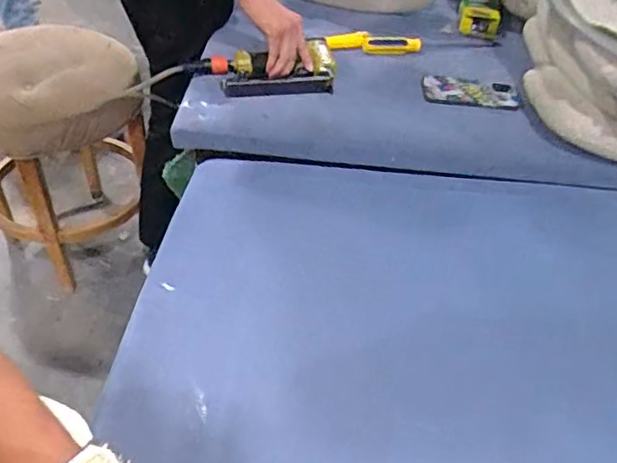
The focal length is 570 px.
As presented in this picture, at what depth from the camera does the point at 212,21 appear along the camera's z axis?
1.167 metres

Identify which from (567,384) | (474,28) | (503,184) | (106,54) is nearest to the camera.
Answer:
(567,384)

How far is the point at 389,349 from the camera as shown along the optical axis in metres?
0.664

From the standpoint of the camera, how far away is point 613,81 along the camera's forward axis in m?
0.774

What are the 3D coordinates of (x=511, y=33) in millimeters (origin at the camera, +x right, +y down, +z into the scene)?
(405, -395, 1141)

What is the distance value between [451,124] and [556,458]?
52.3 cm

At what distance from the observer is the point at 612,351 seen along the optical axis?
2.263 feet

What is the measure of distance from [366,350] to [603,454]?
0.269 meters

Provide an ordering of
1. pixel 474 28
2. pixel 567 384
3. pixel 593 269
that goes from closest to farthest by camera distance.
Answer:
pixel 567 384 < pixel 593 269 < pixel 474 28

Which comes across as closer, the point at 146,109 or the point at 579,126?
the point at 579,126

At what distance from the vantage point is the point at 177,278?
70.4 cm

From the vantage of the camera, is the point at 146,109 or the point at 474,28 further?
the point at 146,109

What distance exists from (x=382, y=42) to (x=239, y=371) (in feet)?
2.357

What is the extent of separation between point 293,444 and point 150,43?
994 mm

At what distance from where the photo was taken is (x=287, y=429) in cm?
58.3

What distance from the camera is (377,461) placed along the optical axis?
1.904ft

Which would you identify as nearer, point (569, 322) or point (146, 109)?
point (569, 322)

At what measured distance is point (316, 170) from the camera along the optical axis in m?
0.899

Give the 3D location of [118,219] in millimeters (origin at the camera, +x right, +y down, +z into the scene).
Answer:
(-529, -34, 1595)

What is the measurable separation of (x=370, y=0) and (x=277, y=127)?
0.479 m

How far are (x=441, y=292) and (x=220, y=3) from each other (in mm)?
749

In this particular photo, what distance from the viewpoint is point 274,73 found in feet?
3.199

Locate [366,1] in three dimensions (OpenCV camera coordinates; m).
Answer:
(0.122, -0.483, 1.200)
